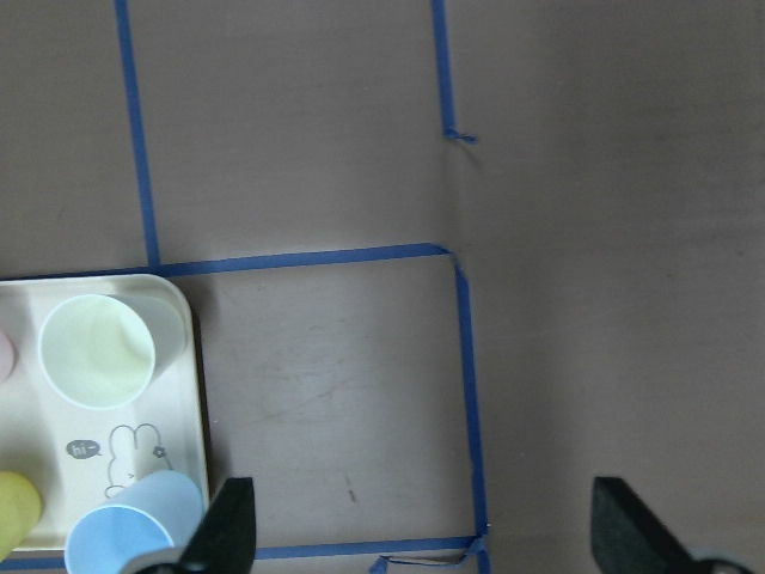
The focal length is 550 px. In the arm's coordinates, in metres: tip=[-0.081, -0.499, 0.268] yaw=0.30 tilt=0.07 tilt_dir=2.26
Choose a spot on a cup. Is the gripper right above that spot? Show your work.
Cup: at (155, 514)
Spot straight below the gripper: (413, 344)
Offset right in the image ≈ -0.179 m
Offset up in the image ≈ -0.103 m
Image right, in the arm's axes = (cos(yaw), sin(yaw)) = (cos(0.30), sin(0.30)) = (0.955, 0.296)
Image up, in the arm's axes = (-sin(yaw), cos(yaw)) = (-0.296, 0.955)
Move = offset right × image right + offset up × image up = -0.179 × (0.955, 0.296) + (-0.103) × (-0.296, 0.955) = (-0.140, -0.151) m
Target = tip + move = (-0.081, -0.499) + (-0.140, -0.151) = (-0.221, -0.650) m
Distance to move = √((-0.140)² + (-0.151)²) = 0.206 m
Lined up (within 0.02 m)? 0.206 ≥ 0.02, so no
